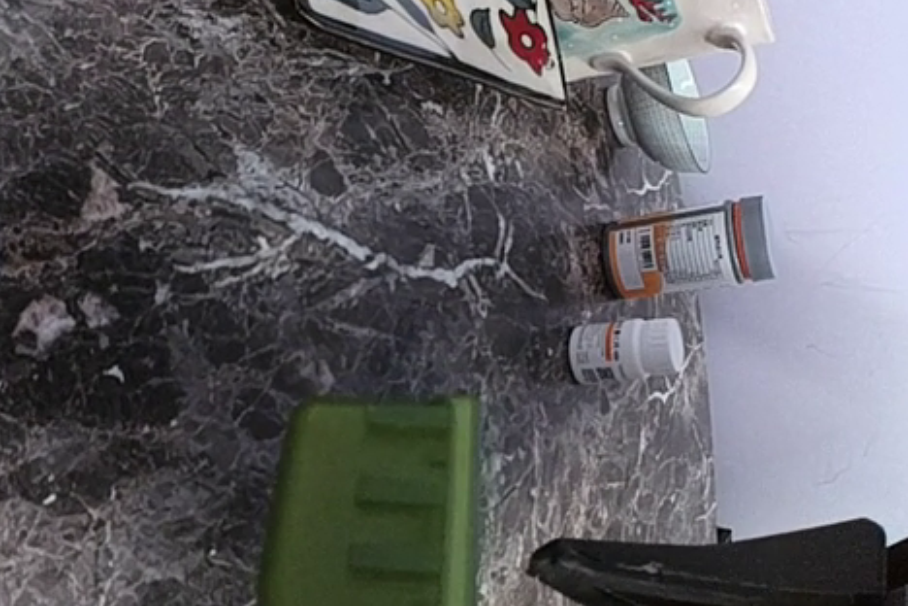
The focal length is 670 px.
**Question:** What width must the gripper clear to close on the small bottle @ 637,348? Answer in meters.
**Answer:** 0.031 m.

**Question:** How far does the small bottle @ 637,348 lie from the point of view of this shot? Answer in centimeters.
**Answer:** 32.4 cm.

